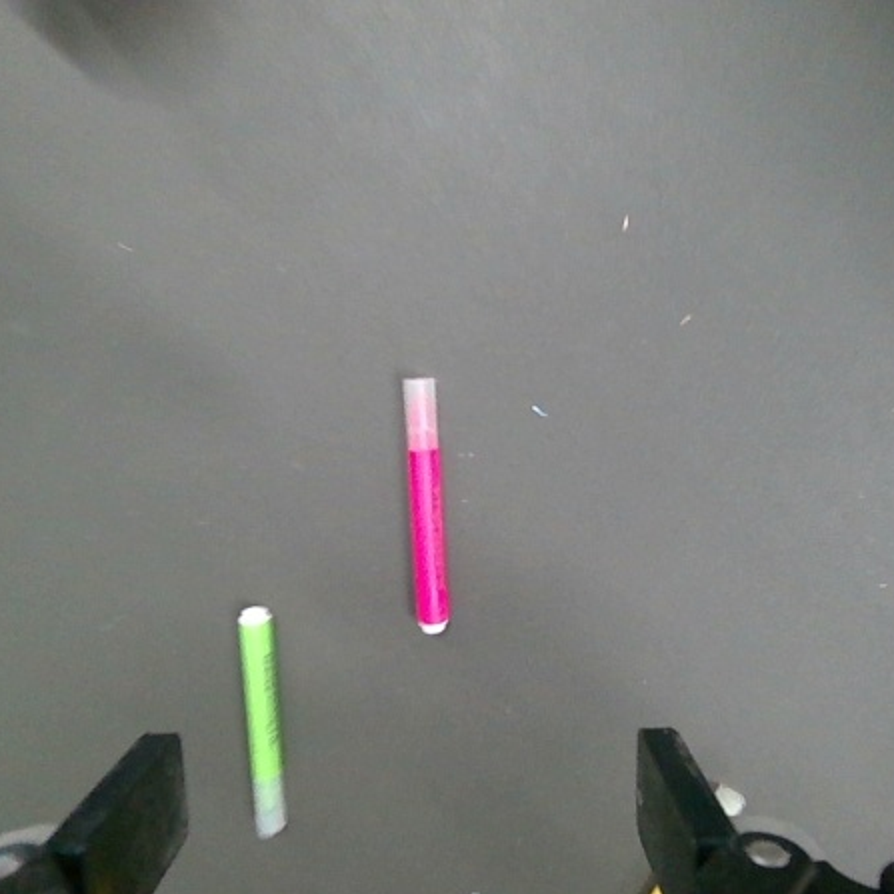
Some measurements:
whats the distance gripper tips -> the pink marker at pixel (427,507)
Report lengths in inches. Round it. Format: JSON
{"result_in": 9}

